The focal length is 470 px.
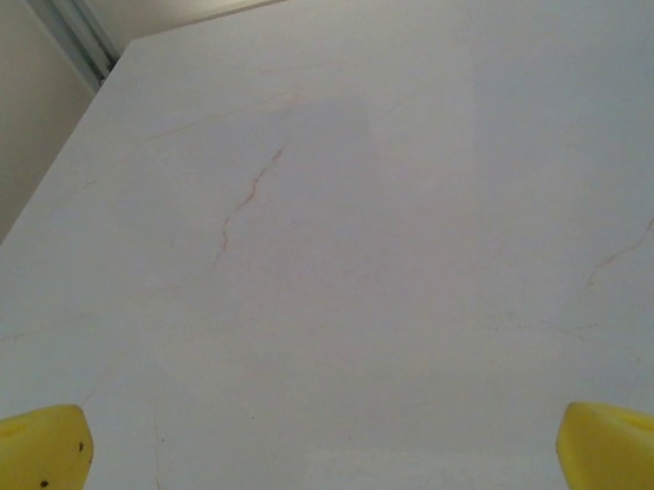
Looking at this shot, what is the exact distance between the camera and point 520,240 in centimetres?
21.3

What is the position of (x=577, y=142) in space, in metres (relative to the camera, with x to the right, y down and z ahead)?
(0.128, -0.053, 0.240)

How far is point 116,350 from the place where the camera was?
0.235 m

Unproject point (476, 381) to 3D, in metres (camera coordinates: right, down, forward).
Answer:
(0.058, 0.053, 0.179)

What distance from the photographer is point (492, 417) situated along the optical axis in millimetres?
169

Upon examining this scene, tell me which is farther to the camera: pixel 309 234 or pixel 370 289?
pixel 309 234

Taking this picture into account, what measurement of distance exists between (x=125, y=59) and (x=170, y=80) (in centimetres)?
9.6

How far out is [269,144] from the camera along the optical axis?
30.9 cm

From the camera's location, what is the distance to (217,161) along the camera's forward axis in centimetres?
31.4

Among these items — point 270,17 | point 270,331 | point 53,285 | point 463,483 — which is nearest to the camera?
point 463,483

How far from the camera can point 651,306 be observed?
0.589 ft

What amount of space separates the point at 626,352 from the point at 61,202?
0.353m

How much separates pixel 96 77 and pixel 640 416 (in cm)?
55.9

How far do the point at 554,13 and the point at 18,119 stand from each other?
44.5cm

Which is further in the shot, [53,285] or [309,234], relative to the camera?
[53,285]

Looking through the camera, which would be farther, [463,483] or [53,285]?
[53,285]

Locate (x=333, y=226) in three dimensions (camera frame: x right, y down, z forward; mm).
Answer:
(3, -10, 249)

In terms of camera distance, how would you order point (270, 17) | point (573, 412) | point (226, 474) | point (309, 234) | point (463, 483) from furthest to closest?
point (270, 17), point (309, 234), point (226, 474), point (463, 483), point (573, 412)

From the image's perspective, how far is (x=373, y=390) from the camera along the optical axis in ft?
0.615

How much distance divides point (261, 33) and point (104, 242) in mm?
240

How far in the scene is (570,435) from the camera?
93 millimetres

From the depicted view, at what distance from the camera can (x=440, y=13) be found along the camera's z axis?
1.162 feet

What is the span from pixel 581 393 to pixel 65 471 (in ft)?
0.535
